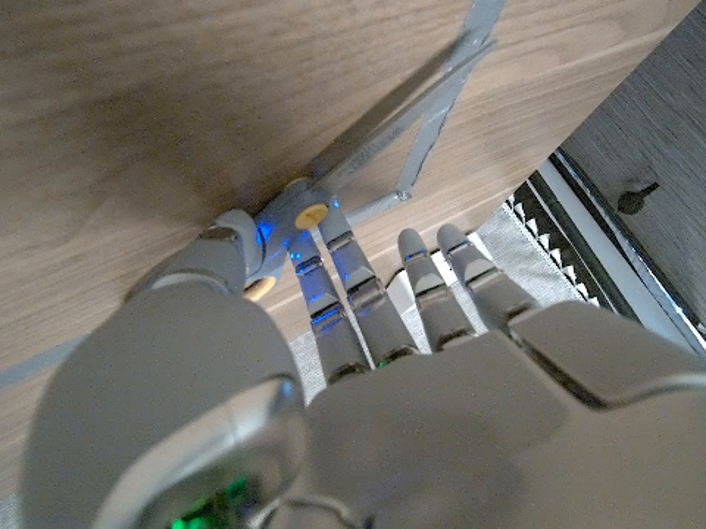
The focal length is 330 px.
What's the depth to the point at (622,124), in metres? Estimated at 1.193 metres.
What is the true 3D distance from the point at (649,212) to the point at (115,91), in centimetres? Around 161.7 centimetres.
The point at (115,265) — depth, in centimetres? Looks like 10.4 centimetres.
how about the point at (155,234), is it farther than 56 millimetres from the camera Yes
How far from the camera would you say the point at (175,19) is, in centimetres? Around 6.3 centimetres.
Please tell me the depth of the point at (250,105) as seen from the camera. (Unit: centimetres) Somewhere near 8.5 centimetres.
